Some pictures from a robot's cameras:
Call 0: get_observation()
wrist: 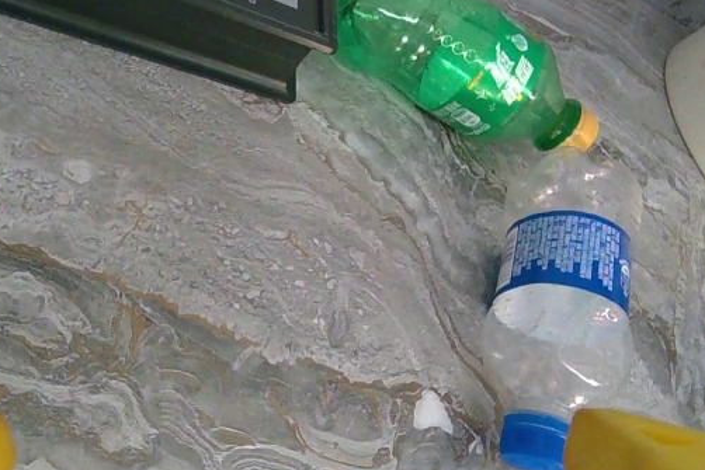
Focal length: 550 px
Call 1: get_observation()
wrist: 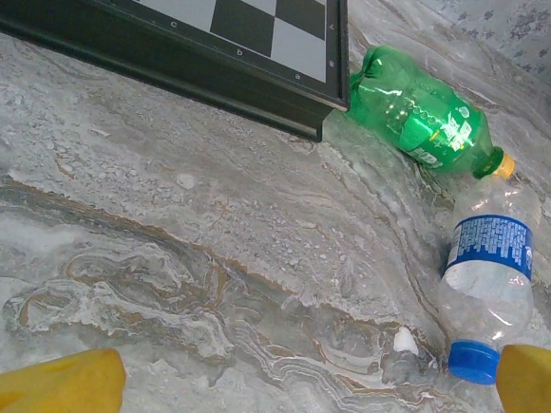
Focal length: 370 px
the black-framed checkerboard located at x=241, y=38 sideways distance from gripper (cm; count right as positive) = -4.2
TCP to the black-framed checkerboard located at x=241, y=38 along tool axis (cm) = 19.0
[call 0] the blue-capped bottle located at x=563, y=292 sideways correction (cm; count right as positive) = +11.9
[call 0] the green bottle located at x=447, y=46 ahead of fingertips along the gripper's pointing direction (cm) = 20.5
